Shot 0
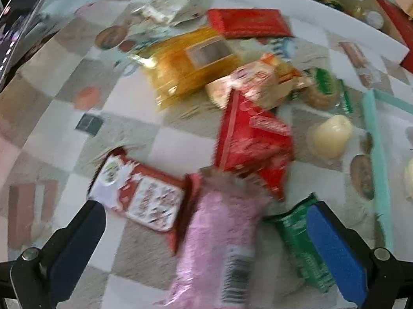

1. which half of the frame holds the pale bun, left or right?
Right
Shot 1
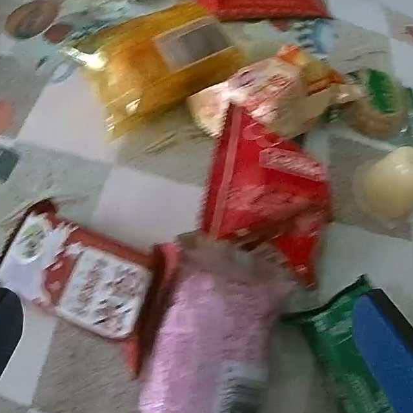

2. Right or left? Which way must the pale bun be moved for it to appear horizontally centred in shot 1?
Left
